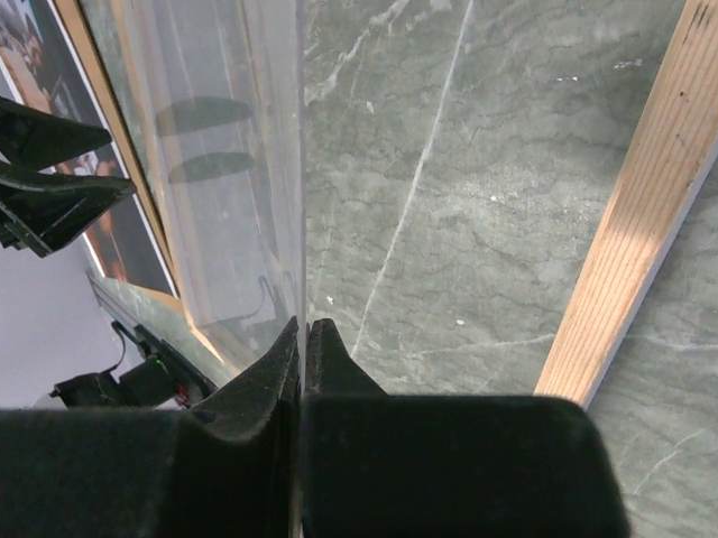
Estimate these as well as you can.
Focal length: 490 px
**Depth reading at the surface at (346, 389)? (Unit: millimetres)**
87

**Distance between the surface at (645, 309) and the surface at (424, 332) please
(Unit: millimetres)**
109

**Is distance camera to the surface at (6, 266) smaller than 300 mm? (Y/N)**
N

**What depth does the camera see the surface at (564, 91) at? (Unit: millimetres)**
158

